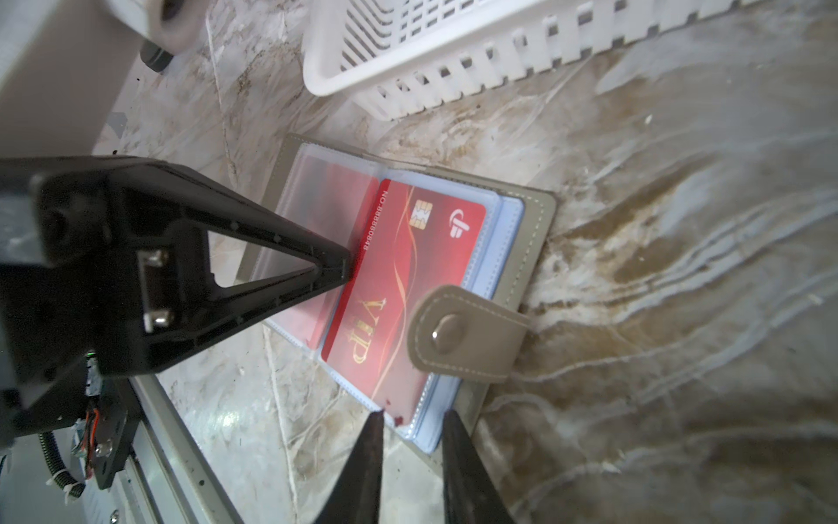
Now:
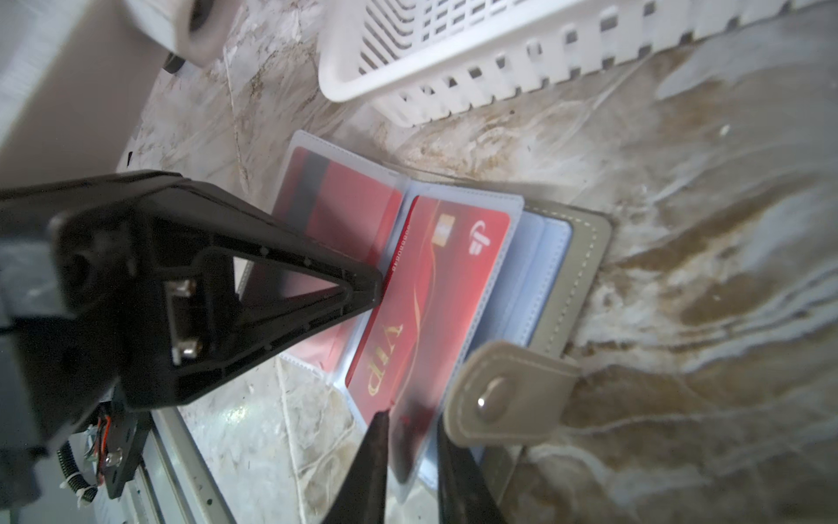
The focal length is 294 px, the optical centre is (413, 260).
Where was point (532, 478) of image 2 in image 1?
[494, 424]
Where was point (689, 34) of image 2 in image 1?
[620, 39]
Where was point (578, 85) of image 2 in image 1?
[534, 82]
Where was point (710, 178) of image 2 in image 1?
[637, 159]
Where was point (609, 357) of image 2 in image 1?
[557, 314]
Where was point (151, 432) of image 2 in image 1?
[141, 423]
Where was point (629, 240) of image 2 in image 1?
[574, 214]
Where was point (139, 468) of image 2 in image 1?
[129, 458]
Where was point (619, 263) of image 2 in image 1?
[565, 234]
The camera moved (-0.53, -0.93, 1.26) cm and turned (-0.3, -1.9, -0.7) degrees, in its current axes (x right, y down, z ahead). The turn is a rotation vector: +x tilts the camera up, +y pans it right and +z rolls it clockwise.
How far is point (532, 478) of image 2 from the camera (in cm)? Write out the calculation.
Match in image 1: (494, 424)
Lens distortion: small, but non-square pixels can throw off triangulation
Depth by eye ≈ 9.3 cm
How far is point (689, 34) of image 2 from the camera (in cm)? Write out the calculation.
Match in image 1: (620, 39)
Lens distortion: small, but non-square pixels can throw off triangulation
Depth by eye ≈ 9.0 cm
